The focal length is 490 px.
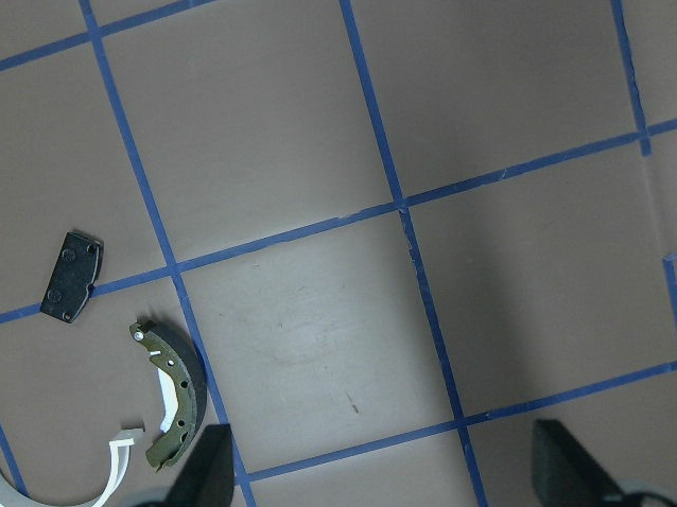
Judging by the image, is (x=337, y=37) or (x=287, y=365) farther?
(x=287, y=365)

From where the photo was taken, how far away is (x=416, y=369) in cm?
51.0

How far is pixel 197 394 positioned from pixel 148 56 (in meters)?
0.338

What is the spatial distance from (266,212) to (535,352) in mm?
309

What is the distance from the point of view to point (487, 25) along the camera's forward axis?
465 mm

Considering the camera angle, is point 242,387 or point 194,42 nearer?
point 194,42

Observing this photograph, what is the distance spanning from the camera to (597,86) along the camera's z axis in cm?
46.9

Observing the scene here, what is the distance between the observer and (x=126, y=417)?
0.525 meters

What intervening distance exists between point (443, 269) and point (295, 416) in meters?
0.218

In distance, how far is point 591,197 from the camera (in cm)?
48.3

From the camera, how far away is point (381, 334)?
1.661ft

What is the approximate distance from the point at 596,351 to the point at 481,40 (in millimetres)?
331

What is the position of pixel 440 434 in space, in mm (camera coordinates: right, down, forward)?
(108, 191, 518)

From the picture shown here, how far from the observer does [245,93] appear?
0.479 metres

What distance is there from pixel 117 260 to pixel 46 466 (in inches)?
9.67

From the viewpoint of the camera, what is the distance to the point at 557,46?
1.526 ft

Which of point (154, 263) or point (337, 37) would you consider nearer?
point (337, 37)

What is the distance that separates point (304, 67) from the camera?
474 mm

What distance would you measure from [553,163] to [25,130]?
52.1cm

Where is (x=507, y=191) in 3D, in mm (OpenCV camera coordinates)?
(167, -61, 484)

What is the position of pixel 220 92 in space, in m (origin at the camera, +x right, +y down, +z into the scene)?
(-0.115, -0.156, 0.479)
